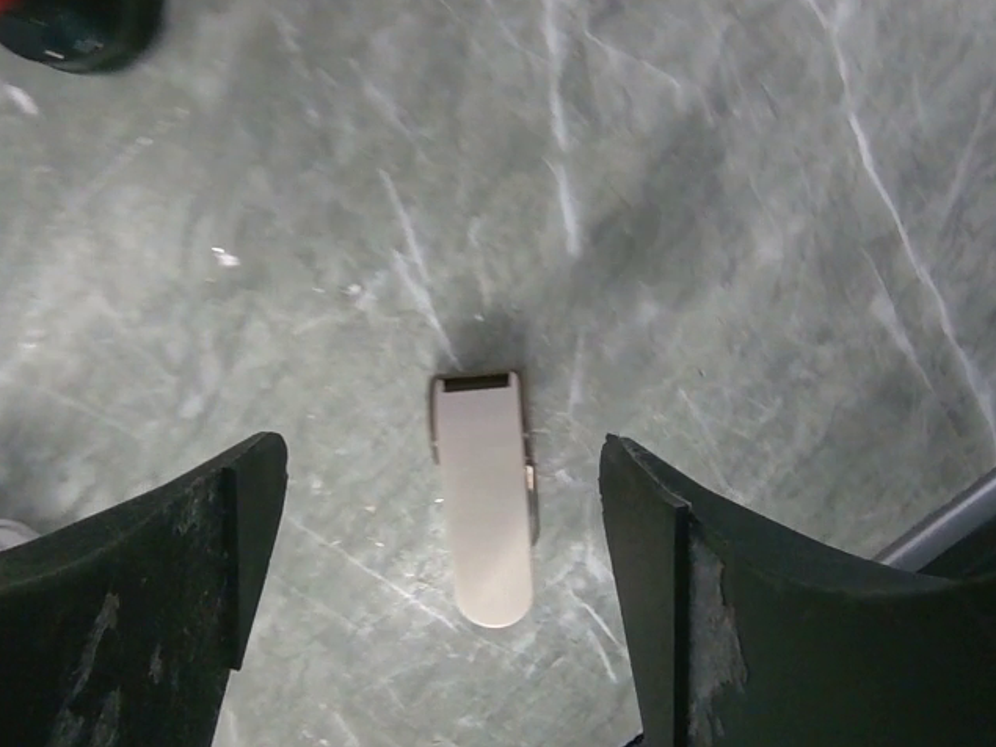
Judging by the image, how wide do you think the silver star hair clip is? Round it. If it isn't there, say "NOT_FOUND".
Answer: NOT_FOUND
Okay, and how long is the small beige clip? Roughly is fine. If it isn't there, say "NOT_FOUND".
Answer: ~69 millimetres
